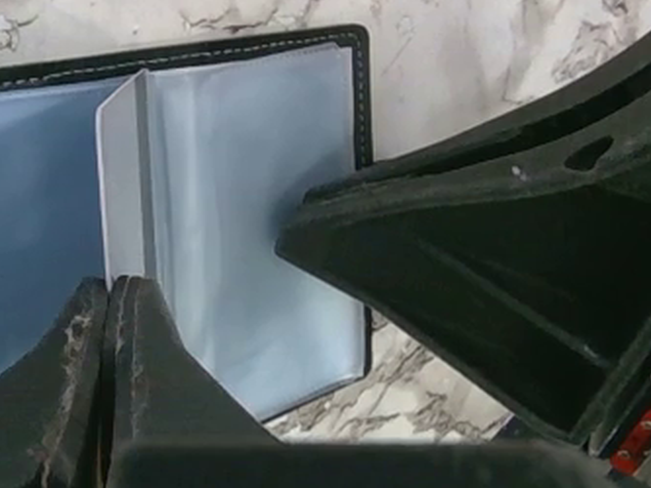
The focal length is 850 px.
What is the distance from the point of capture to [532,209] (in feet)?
0.58

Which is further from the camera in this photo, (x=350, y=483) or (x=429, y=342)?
(x=429, y=342)

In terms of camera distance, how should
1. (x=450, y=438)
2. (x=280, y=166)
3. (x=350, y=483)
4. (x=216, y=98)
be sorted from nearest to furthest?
(x=350, y=483), (x=216, y=98), (x=280, y=166), (x=450, y=438)

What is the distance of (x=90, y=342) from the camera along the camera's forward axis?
0.11 m

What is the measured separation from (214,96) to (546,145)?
0.07 m

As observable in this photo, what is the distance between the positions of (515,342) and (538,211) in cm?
3.5

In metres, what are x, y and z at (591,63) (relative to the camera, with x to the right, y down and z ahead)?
(0.097, -0.068, 0.338)

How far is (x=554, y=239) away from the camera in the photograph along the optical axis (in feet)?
0.59

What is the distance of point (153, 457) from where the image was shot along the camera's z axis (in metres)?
0.03

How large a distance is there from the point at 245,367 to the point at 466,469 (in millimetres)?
190

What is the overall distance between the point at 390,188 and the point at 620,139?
0.05m

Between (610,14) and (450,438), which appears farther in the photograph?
(610,14)

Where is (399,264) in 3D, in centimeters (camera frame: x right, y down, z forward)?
(1.6, 0.4, 20.0)

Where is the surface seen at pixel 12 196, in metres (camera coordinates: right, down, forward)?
(-0.063, -0.010, 0.164)

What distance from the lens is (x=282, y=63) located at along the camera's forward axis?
0.695ft

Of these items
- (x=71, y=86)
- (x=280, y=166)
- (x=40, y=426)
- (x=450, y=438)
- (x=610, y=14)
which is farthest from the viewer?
(x=610, y=14)

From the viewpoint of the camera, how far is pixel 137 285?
136 mm

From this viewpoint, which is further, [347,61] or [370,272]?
[347,61]

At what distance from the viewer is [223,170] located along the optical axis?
0.672ft

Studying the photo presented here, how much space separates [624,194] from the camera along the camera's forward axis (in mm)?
166

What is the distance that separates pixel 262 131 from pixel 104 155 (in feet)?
0.16

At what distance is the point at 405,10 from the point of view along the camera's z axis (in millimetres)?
251

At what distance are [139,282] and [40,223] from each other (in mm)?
46
